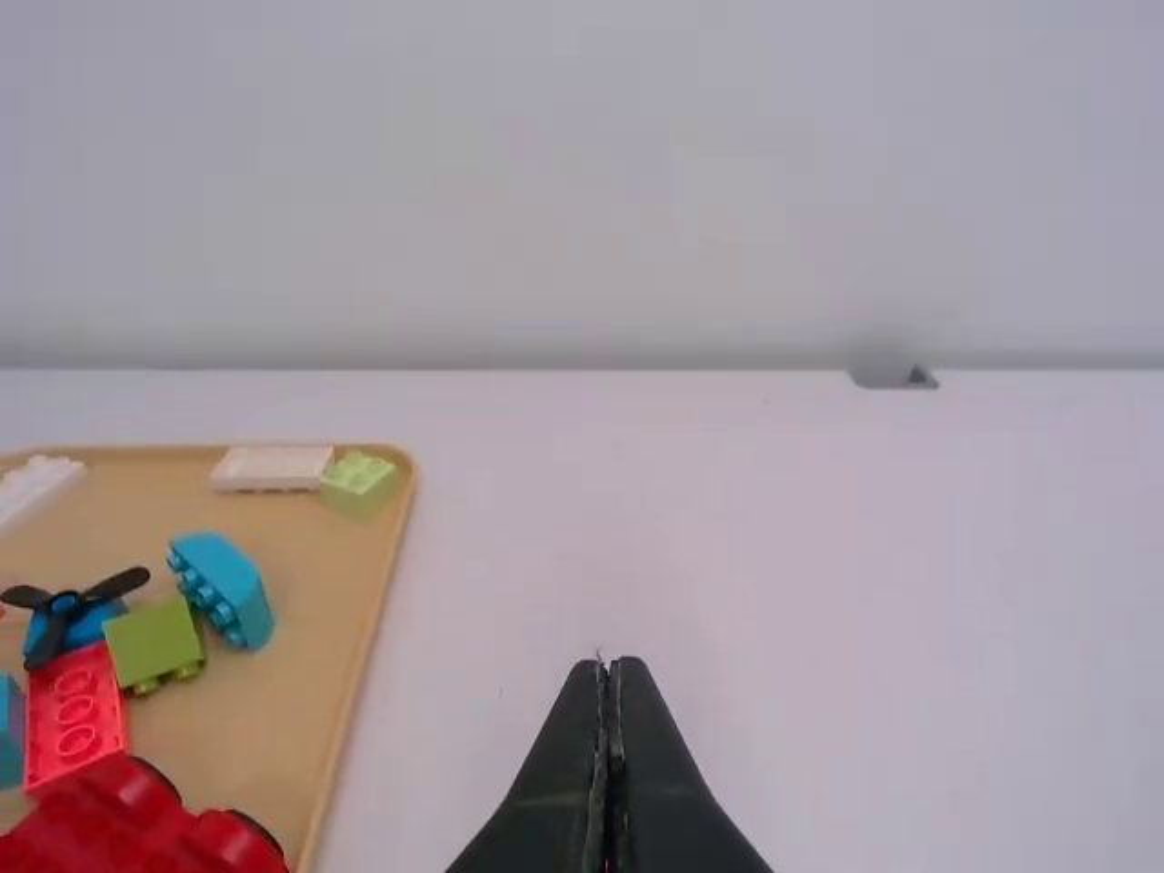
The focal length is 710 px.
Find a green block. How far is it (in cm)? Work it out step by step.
Pixel: (155, 644)
Endpoints: (142, 608), (165, 677)
Apparent span = √((165 - 142)² + (677 - 608)²) = 73 px
Actual span ≈ 3.1 cm
Distance from the camera = focal length × actual span / apparent span = 710 × 3.1 / 73 = 30.2 cm
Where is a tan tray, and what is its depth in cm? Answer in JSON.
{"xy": [248, 735], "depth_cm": 28.8}
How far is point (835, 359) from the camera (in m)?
0.600
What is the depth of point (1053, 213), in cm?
53.9
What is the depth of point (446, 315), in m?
0.568
